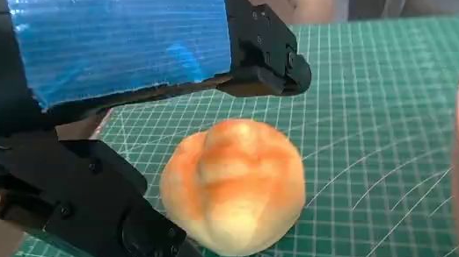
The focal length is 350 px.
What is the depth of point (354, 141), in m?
0.230
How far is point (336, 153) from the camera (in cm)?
22.5
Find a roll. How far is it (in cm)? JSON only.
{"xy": [234, 185], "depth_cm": 16.3}
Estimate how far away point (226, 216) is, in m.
0.160
